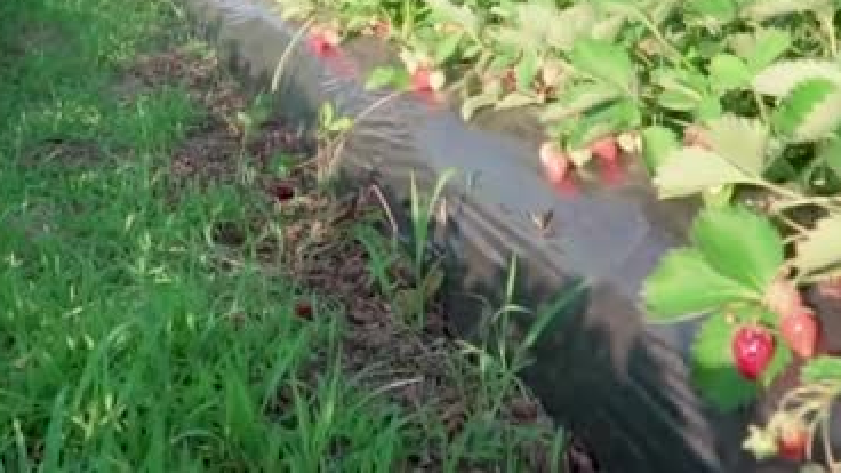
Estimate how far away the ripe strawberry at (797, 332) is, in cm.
121.3
